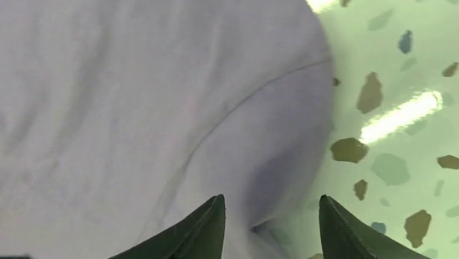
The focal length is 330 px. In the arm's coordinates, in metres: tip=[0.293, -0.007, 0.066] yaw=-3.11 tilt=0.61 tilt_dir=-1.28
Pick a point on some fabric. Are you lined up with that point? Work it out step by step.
Fabric: at (165, 81)
Where the gripper would land if it went straight down: (286, 171)
Error right in the image ~ -0.074 m
Error up in the image ~ 0.050 m
Image right, in the arm's axes = (cos(yaw), sin(yaw)) = (cos(-3.11), sin(-3.11)) = (-1.000, -0.032)
Image up, in the arm's axes = (-sin(yaw), cos(yaw)) = (0.032, -1.000)
Move = error right * image right + error up * image up = -0.074 * (-1.000, -0.032) + 0.050 * (0.032, -1.000) = (0.076, -0.048) m
Goal = tip + move = (0.293, -0.007) + (0.076, -0.048) = (0.369, -0.055) m
Length of the move = sqrt(0.076**2 + (-0.048)**2) = 0.090 m
Lined up (within 0.02 m)? 0.090 >= 0.02, so no
